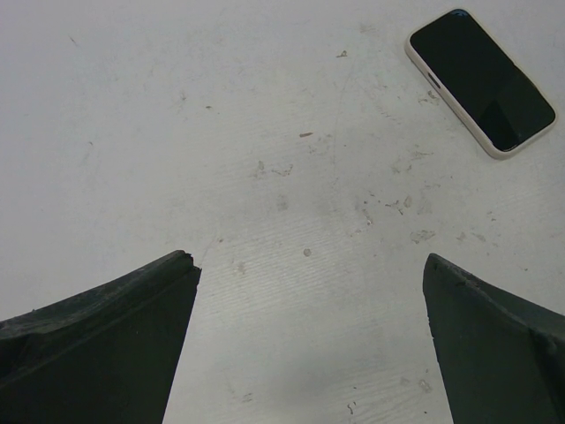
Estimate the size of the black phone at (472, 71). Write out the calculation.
Actual size ≈ 14.7 cm
Opposite edges: (432, 22), (529, 141)
Apparent size = sqrt((529 - 432)^2 + (141 - 22)^2) = 154 px
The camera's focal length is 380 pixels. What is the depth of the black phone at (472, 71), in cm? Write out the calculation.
Distance from the camera = focal length * actual size / apparent size = 380 * 14.7 / 154 = 36.3 cm
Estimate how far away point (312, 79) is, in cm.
37.0
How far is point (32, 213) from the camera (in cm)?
34.3
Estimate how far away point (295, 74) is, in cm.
37.1
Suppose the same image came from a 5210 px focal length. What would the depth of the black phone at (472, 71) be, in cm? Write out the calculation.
Distance from the camera = focal length * actual size / apparent size = 5210 * 14.7 / 154 = 497.3 cm
